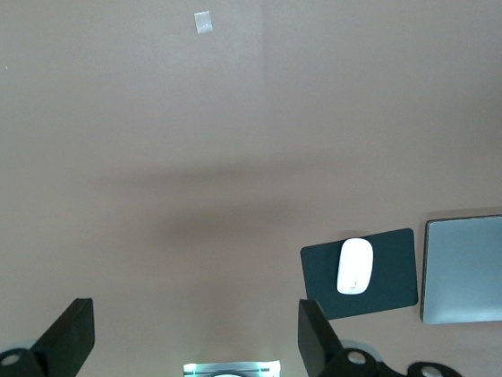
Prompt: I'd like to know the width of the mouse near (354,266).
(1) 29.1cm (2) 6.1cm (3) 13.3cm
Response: 2

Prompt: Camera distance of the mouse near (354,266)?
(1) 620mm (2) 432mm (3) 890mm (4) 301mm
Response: 1

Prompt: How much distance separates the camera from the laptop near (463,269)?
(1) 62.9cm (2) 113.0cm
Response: 1

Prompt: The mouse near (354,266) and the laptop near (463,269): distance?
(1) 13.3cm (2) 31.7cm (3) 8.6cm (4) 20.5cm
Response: 4

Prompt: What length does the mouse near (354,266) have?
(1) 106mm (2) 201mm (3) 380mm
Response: 1

